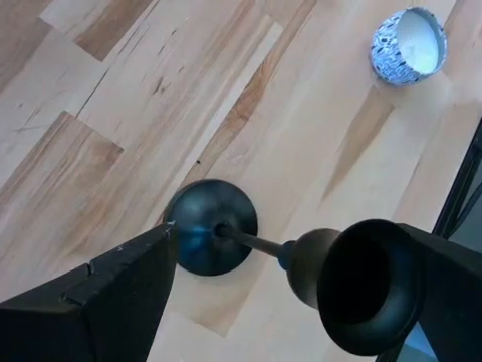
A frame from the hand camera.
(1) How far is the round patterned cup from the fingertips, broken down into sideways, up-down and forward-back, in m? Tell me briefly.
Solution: That's 0.125 metres to the right, 0.065 metres up and 0.207 metres forward.
